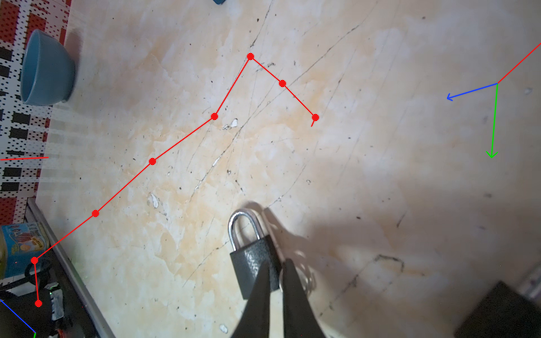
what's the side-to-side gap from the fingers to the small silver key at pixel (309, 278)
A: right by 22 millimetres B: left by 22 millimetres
A: right by 22 millimetres
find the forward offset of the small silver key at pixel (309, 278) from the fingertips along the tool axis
9 millimetres
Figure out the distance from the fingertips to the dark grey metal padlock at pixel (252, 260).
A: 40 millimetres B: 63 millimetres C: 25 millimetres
C: 25 millimetres
